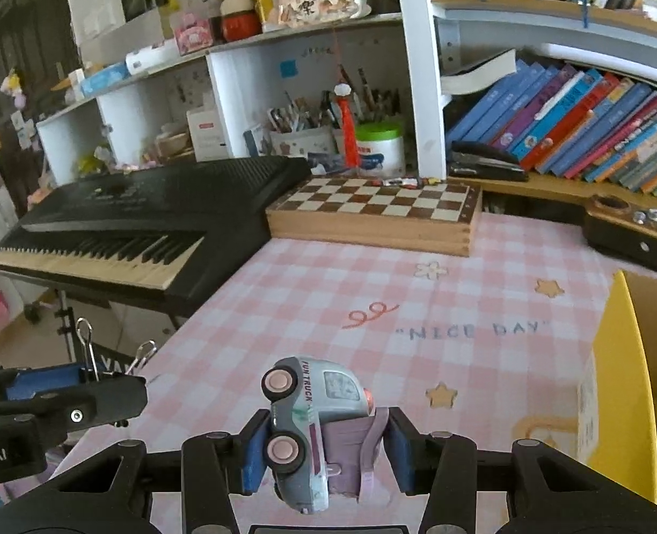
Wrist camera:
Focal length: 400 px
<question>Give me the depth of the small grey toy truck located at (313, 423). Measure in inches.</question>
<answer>4.7 inches from the camera.</answer>
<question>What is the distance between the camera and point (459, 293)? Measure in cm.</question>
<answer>Maybe 41.3 centimeters.</answer>
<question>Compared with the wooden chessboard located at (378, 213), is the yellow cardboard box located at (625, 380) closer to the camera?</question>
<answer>yes</answer>
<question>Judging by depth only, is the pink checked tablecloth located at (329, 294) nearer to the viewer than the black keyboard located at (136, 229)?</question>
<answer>yes</answer>
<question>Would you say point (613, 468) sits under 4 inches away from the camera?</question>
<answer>no</answer>
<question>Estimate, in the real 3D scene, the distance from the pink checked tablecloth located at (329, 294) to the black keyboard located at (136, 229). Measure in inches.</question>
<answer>About 16.4 inches apart.</answer>
